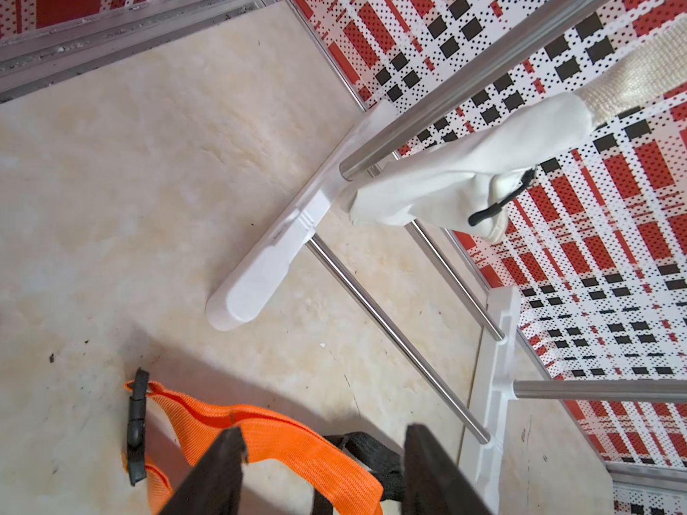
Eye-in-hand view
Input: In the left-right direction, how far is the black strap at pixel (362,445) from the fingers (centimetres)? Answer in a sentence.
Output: I need to move sideways to line up with the black strap at pixel (362,445), and the move is 4.0 centimetres right.
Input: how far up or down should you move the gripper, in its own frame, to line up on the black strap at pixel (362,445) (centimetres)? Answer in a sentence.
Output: In the tool frame, the vertical correction needed to align with the black strap at pixel (362,445) is 22.3 centimetres down.
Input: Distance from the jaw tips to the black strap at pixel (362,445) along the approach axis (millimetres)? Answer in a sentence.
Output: Depth-wise, along the approach, the black strap at pixel (362,445) lies in front of the fingers by 156 millimetres.
